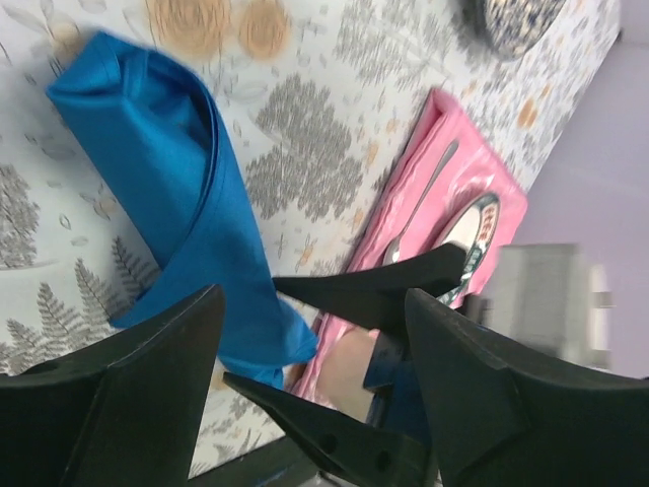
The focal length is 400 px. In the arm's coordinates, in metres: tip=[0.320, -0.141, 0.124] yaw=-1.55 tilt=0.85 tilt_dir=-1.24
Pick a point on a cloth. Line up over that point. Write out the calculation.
Cloth: pixel (140, 114)
Going straight down, the gripper lands at: (219, 233)
Offset right in the image ≈ -0.018 m
Offset up in the image ≈ 0.056 m
Image right, in the arm's axes = (cos(yaw), sin(yaw)) = (cos(-1.55), sin(-1.55)) = (0.021, -1.000)
Image up, in the arm's axes = (-sin(yaw), cos(yaw)) = (1.000, 0.021)
Move = offset right × image right + offset up × image up = -0.018 × (0.021, -1.000) + 0.056 × (1.000, 0.021) = (0.056, 0.019) m
New position = tip + move = (0.320, -0.141) + (0.056, 0.019) = (0.376, -0.122) m
Length of the move = √(0.056² + 0.019²) = 0.059 m
Lined up already (within 0.02 m)? 0.059 ≥ 0.02, so no
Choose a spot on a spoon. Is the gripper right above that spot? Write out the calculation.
Spoon: pixel (453, 144)
Going straight down, the gripper lands at: (219, 233)
Offset right in the image ≈ 0.302 m
Offset up in the image ≈ -0.057 m (measured in the arm's xy plane; from this camera angle, the point appears above the landing spot)
Image right, in the arm's axes = (cos(yaw), sin(yaw)) = (cos(-1.55), sin(-1.55)) = (0.021, -1.000)
Image up, in the arm's axes = (-sin(yaw), cos(yaw)) = (1.000, 0.021)
Move = offset right × image right + offset up × image up = 0.302 × (0.021, -1.000) + (-0.057) × (1.000, 0.021) = (-0.051, -0.303) m
New position = tip + move = (0.320, -0.141) + (-0.051, -0.303) = (0.269, -0.444) m
Length of the move = √((-0.051)² + (-0.303)²) = 0.307 m
Lined up (within 0.02 m)? 0.307 ≥ 0.02, so no
